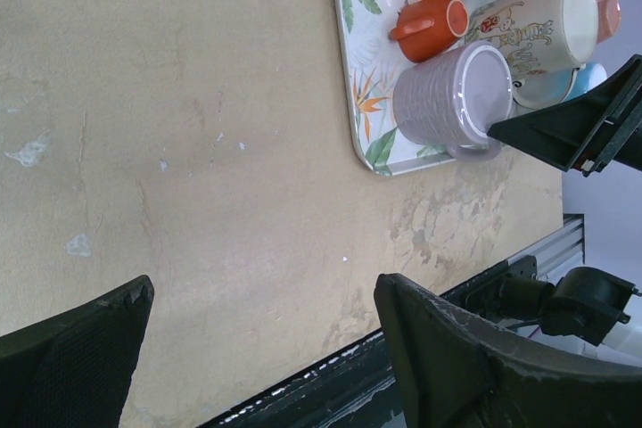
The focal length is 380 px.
(1) lateral offset of the mug at (x=452, y=93) from the gripper fingers?
A. 0.164 m right
B. 0.164 m left
Solution: A.
(2) Can you tell me the distance from the gripper's fingers to the handle at (x=421, y=24)?
A. 0.215 m
B. 0.362 m
Solution: B.
(3) Estimate the distance from the camera to the mug at (x=452, y=93).
A. 0.250 m
B. 0.369 m
C. 0.545 m
Solution: B.
